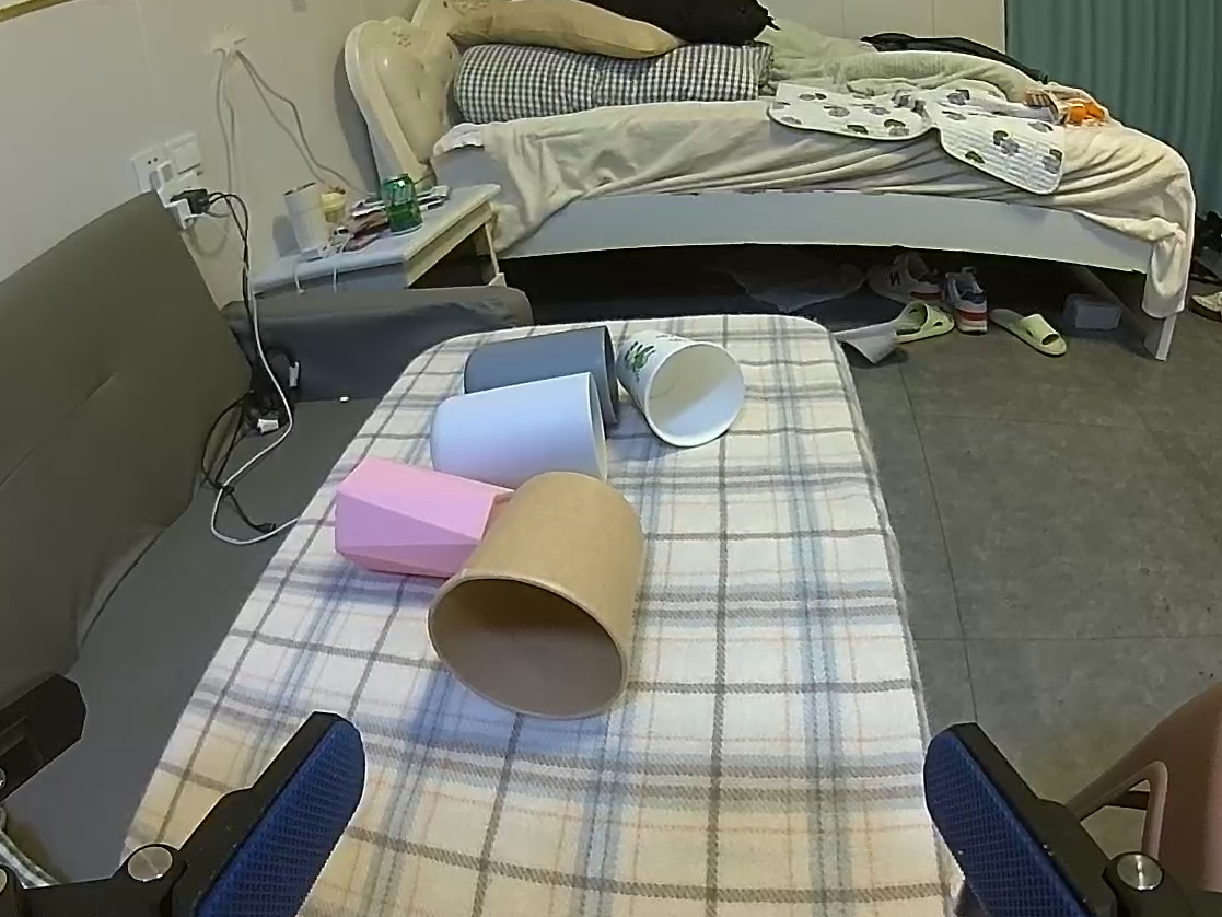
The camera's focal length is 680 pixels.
Operator: If a tape measure were stretched from the white printed paper cup located at x=687, y=390 to the pink faceted cup located at x=414, y=532, which way would it unroll in the image, right or left?
Robot: left
Operator: If the camera were pointing due north, would the white printed paper cup located at x=687, y=390 be east or west of the pink faceted cup located at x=414, y=532?
Robot: east
Operator: Cropping slivers off the image's upper edge, which object is lost sooner, the grey cup located at x=539, y=362 or the pink faceted cup located at x=414, y=532?
Robot: the grey cup
